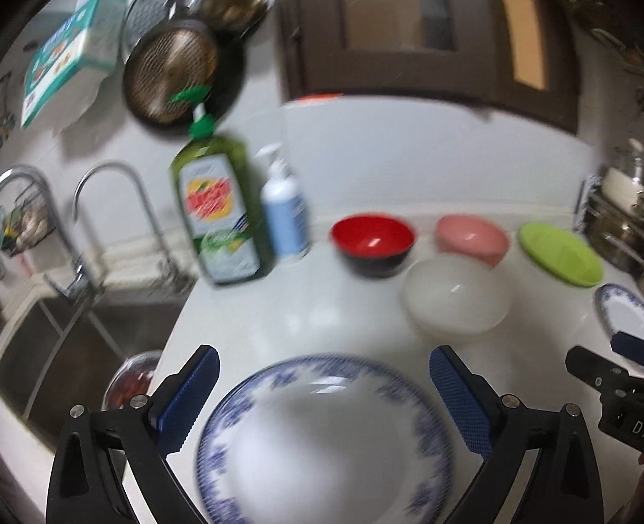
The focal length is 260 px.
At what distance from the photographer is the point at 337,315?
0.971 feet

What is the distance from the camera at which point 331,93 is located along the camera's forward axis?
1.156ft

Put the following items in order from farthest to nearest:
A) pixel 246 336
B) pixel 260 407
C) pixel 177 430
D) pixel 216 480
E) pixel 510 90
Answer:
pixel 510 90, pixel 246 336, pixel 260 407, pixel 216 480, pixel 177 430

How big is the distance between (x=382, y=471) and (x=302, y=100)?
0.451 meters

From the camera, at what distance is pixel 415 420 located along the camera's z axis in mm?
172

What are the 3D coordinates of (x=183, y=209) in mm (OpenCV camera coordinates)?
(-170, -66, 282)

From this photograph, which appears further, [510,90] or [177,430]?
[510,90]

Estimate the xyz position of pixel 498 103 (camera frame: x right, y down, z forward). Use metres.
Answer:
(0.342, -0.315, 0.345)

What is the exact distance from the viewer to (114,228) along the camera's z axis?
1.344ft

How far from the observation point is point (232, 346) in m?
0.267

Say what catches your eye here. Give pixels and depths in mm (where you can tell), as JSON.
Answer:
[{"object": "green dish soap bottle", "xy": [218, 215], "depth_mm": 293}, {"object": "blue pump bottle", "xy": [282, 215], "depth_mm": 347}, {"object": "large blue-and-white plate", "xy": [328, 442], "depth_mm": 173}, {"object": "sink", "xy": [54, 344]}]

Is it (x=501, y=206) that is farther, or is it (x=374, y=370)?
(x=501, y=206)

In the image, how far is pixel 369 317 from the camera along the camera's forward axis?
28.7cm

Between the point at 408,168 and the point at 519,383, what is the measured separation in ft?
1.116

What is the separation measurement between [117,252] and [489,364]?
0.672m

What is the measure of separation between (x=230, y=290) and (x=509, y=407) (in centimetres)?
35.1

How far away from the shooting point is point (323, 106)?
0.325m

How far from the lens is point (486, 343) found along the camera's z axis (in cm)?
23.1
